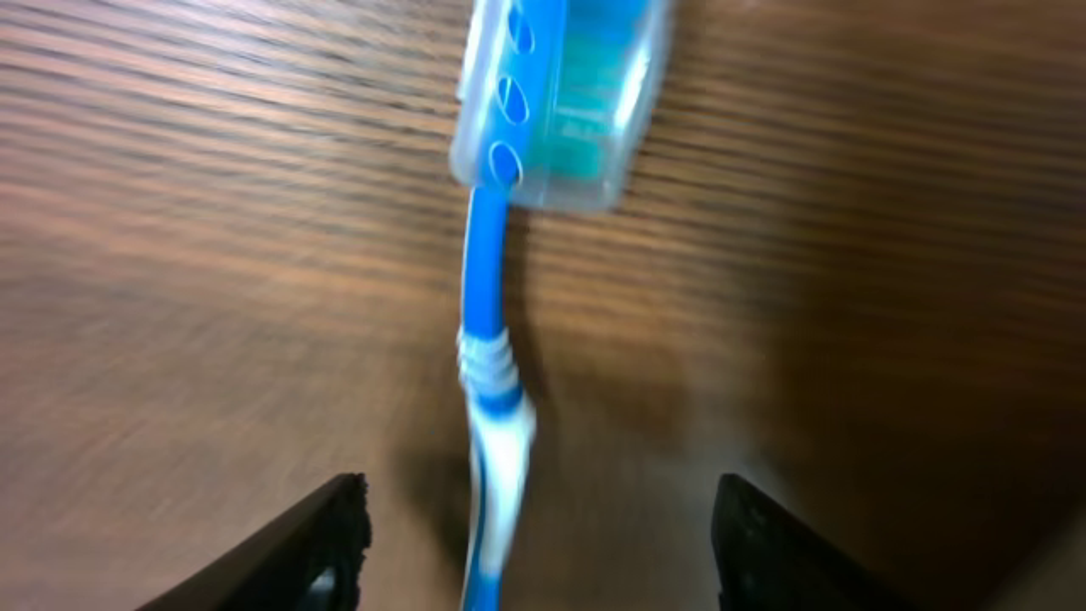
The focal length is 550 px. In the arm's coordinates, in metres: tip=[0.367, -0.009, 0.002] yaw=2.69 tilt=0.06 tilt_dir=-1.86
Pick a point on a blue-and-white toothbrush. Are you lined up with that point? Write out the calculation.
Blue-and-white toothbrush: at (567, 56)
Where the gripper would land: (541, 454)
Gap right in the image ≈ 0.004 m
Gap up in the image ≈ 0.070 m
Image right, in the arm's axes = (cos(yaw), sin(yaw)) = (cos(2.69), sin(2.69)) = (-0.900, 0.436)
Image up, in the arm's axes = (-sin(yaw), cos(yaw)) = (-0.436, -0.900)
Move = gap right × image right + gap up × image up = 0.004 × (-0.900, 0.436) + 0.070 × (-0.436, -0.900) = (-0.034, -0.061) m
Target = tip + move = (0.367, -0.009) + (-0.034, -0.061) = (0.333, -0.070) m
Length of the move = √((-0.034)² + (-0.061)²) = 0.070 m
Lined up (within 0.02 m)? 0.070 ≥ 0.02, so no
